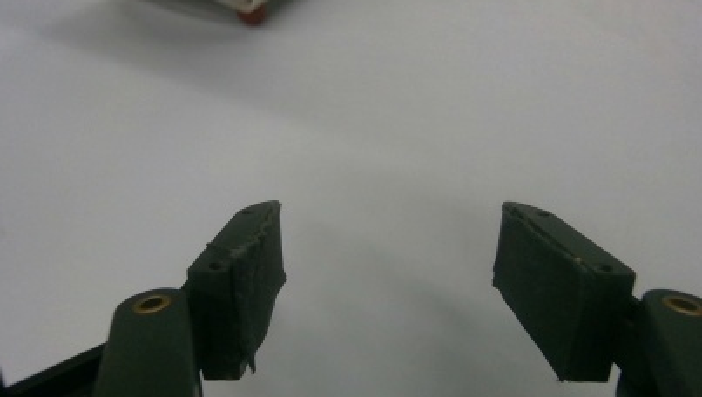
The distance between the lens and point (587,42) is 21.9 cm.
Of point (608,343) and point (403,316), the more distant from the viewpoint is point (403,316).
Point (345,86) sits deeper in the scene than point (363,223), by 5.0 cm.
The z-distance from the camera to point (668,87) is 19.4 cm.
A string stretched from point (403,316) to point (587,42) would measure 20.3 cm.
The actual distance between point (668,87) and point (345,86) is close to 16.8 cm.
The depth of point (115,114) is 18.1 cm.
